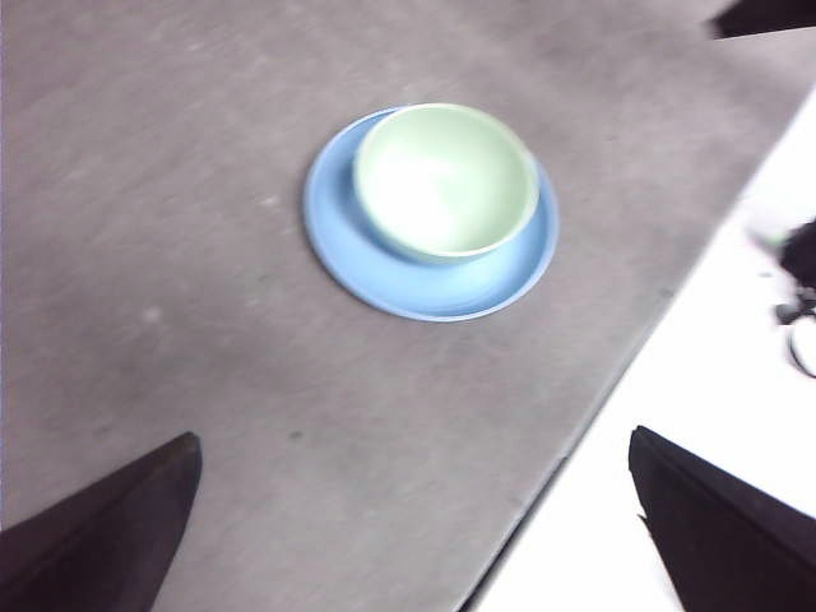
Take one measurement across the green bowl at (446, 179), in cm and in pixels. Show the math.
Physical span: about 13.0 cm
Edges: (409, 106), (482, 252)
Apparent span = sqrt((482 - 409)^2 + (252 - 106)^2) = 163 px
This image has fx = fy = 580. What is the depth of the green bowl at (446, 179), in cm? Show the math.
Depth = focal length * physical span / apparent span = 580 * 13.0 / 163 = 46.3 cm
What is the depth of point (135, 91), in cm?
49.2
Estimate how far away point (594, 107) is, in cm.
56.4
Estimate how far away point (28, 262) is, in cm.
41.9
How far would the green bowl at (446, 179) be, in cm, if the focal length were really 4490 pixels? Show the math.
Depth = focal length * physical span / apparent span = 4490 * 13.0 / 163 = 358.1 cm
